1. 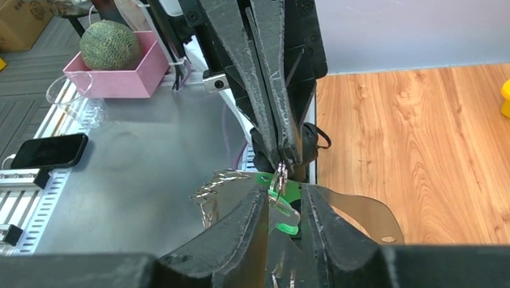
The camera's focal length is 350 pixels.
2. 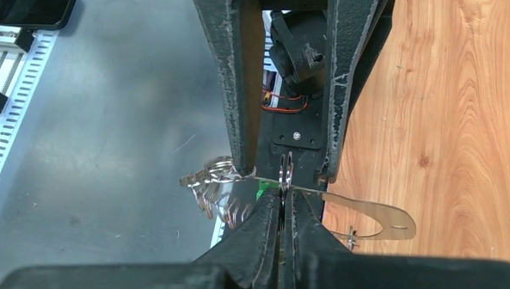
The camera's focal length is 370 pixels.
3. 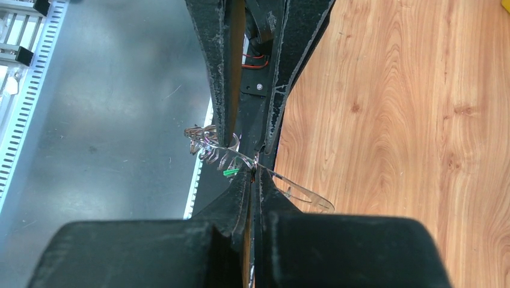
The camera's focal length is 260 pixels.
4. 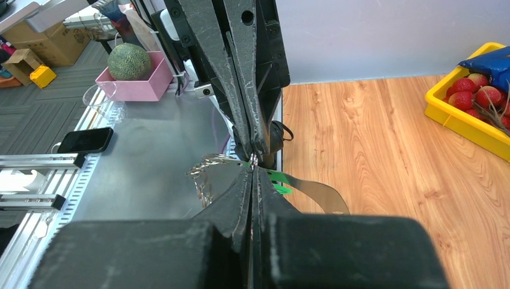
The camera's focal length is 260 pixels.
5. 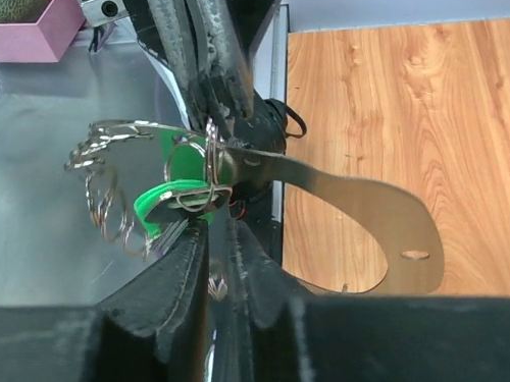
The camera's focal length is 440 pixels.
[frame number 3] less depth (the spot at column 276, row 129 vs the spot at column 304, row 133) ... the spot at column 276, row 129
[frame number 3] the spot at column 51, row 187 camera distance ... 460 millimeters
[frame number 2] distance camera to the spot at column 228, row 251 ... 85 millimeters
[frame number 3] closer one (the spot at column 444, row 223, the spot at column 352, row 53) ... the spot at column 444, row 223
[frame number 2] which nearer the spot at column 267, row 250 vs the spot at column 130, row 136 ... the spot at column 267, row 250
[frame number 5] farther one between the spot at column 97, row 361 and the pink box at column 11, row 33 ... the pink box at column 11, row 33
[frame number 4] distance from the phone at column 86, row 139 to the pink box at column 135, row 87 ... 192 millimeters
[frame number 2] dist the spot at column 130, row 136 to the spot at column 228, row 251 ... 486 millimeters
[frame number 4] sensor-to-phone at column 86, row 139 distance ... 689 millimeters
